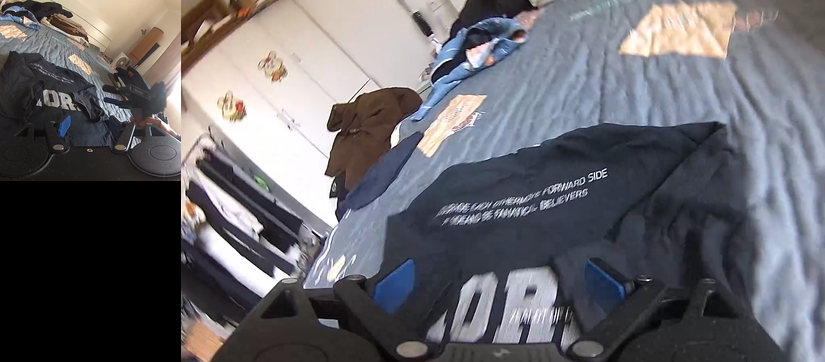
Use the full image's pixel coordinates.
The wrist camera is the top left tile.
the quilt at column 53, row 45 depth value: 26 in
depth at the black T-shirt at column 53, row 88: 14 in
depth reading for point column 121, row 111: 23 in
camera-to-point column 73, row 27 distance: 43 in
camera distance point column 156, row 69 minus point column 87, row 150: 59 in
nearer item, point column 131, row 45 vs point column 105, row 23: point column 105, row 23
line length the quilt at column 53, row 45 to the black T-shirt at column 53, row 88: 18 in
